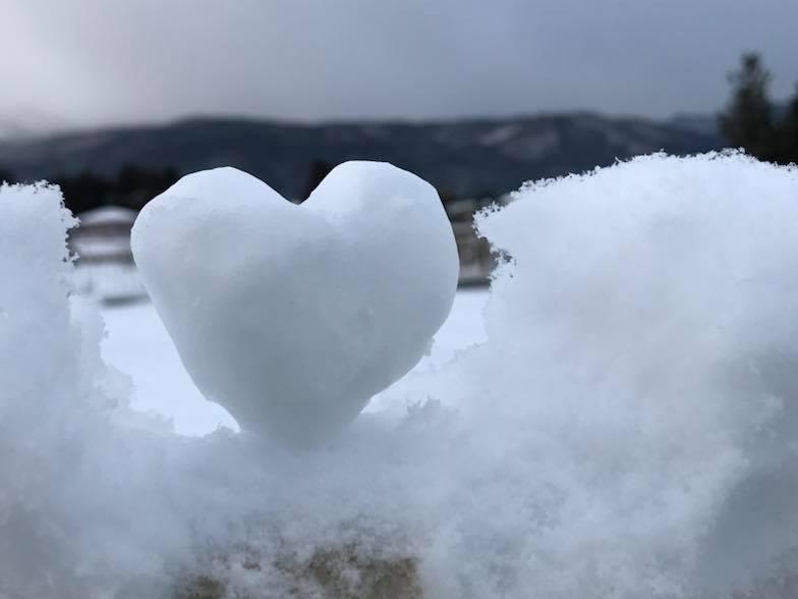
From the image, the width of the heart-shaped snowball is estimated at 8.4 cm.
